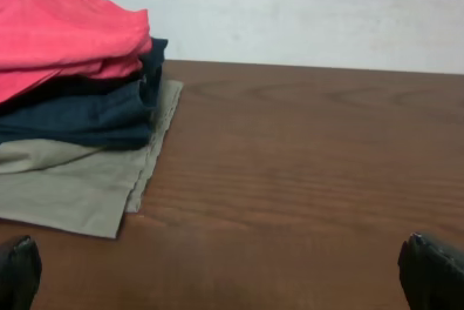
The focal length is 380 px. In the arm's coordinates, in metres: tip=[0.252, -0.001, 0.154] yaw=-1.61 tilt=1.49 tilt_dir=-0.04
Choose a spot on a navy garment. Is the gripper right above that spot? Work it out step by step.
Navy garment: at (90, 120)
Going straight down, the gripper lands: below the picture
Error right in the picture ≈ -0.111 m
Error up in the picture ≈ 0.224 m
Picture right, in the arm's axes = (cos(yaw), sin(yaw)) = (cos(-1.61), sin(-1.61)) = (-0.039, -0.999)
Picture up, in the arm's axes = (-sin(yaw), cos(yaw)) = (0.999, -0.039)
Move = error right × picture right + error up × picture up = -0.111 × (-0.039, -0.999) + 0.224 × (0.999, -0.039) = (0.228, 0.102) m
Goal = tip + move = (0.252, -0.001) + (0.228, 0.102) = (0.480, 0.101) m
Distance to move = √(0.228² + 0.102²) = 0.250 m
Lined up (within 0.02 m)? 0.250 ≥ 0.02, so no
